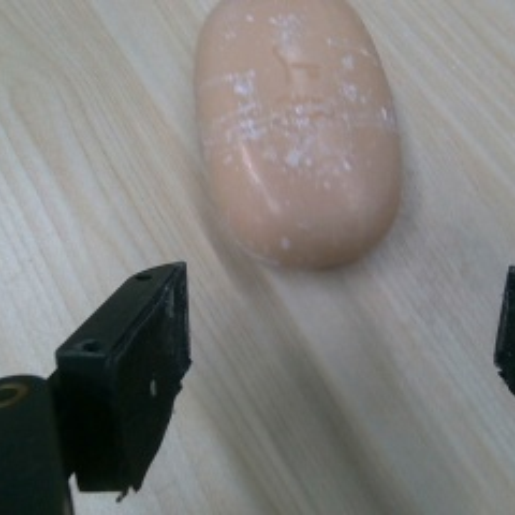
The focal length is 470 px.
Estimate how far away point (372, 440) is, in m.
0.136
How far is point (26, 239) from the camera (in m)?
0.143
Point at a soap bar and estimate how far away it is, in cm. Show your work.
Location: (297, 116)
Edge pixels: (202, 145), (393, 115)
Apparent size = √((393 - 202)² + (145 - 115)²) = 193 px
True size ≈ 5.4 cm
Depth = focal length × true size / apparent size = 470 × 5.4 / 193 = 13.2 cm
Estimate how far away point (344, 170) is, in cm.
12.3
